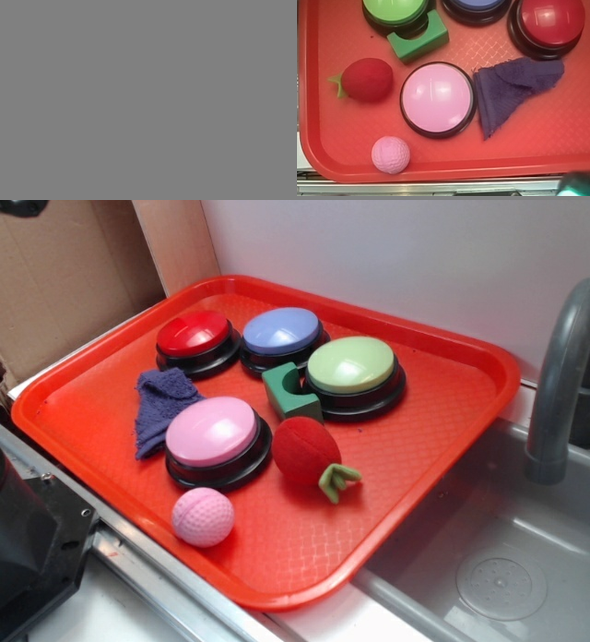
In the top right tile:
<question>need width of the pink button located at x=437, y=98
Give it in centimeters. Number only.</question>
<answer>7.8</answer>
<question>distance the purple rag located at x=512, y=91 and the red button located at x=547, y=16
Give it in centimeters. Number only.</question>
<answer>8.8</answer>
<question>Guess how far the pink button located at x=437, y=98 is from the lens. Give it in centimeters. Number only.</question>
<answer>26.3</answer>
